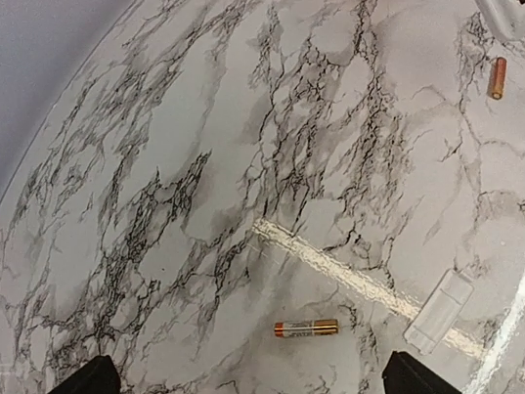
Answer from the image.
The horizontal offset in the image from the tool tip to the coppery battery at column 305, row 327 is 1.5 inches right.
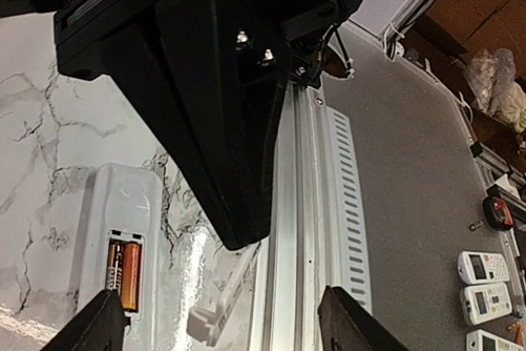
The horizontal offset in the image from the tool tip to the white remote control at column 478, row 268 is 13.2 inches right.
